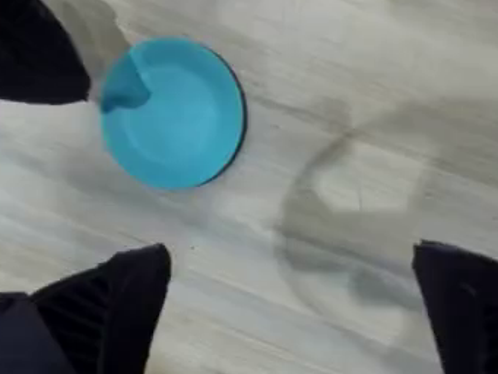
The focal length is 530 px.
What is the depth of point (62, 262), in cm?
45.7
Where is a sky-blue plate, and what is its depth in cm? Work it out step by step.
Pixel: (173, 108)
Edges: (173, 38), (173, 187)
Size in pixels = 187 - 38 = 149 px
Real size: about 11.3 cm
Distance = focal length * real size / size in pixels = 530 * 11.3 / 149 = 40.2 cm
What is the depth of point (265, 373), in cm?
44.9
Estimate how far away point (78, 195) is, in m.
0.444
